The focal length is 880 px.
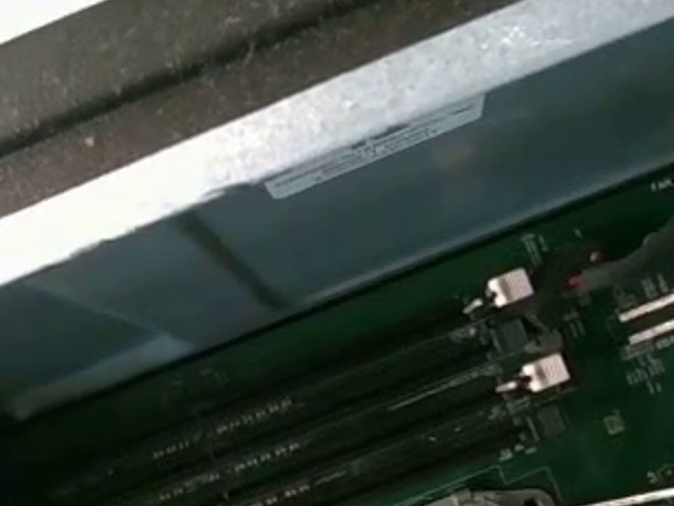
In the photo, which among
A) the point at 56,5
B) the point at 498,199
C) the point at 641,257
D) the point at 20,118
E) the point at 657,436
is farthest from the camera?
the point at 56,5

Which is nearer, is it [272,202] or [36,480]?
[272,202]

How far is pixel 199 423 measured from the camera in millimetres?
211

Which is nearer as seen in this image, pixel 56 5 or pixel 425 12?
pixel 425 12

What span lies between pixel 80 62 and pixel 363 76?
0.073 feet

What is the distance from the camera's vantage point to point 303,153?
70mm

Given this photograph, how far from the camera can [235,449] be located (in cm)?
20.9

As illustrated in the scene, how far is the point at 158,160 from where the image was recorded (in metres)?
0.07

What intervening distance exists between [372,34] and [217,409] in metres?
0.15

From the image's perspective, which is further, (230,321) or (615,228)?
(615,228)

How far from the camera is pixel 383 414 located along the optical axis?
20.9 cm

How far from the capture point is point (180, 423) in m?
0.21

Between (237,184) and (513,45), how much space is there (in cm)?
2.4

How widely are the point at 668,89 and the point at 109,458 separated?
149 millimetres

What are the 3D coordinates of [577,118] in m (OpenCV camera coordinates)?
(0.038, -0.021, 0.142)

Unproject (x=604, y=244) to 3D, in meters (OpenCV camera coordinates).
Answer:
(0.065, -0.002, 0.216)

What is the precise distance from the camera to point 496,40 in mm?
70

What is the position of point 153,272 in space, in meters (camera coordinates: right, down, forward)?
(-0.028, 0.003, 0.132)

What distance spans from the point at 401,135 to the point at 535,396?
11.3cm

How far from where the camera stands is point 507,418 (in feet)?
0.68

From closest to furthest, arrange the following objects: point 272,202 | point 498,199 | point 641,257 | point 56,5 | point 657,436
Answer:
point 272,202 → point 641,257 → point 498,199 → point 657,436 → point 56,5

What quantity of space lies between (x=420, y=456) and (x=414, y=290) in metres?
0.04

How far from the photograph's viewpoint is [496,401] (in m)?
0.21
